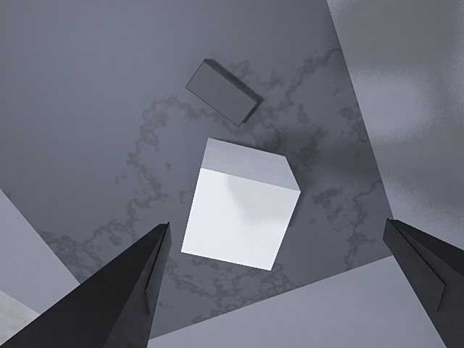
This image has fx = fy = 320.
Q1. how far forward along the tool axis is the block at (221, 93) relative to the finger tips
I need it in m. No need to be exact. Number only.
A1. 0.10

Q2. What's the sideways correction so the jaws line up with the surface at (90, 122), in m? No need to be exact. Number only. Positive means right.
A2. -0.11

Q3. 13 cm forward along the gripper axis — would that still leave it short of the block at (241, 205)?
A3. no

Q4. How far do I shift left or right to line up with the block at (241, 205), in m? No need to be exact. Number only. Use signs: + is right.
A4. -0.01

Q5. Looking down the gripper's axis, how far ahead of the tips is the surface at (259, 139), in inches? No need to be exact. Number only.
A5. 4

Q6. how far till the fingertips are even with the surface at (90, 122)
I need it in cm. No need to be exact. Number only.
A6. 11

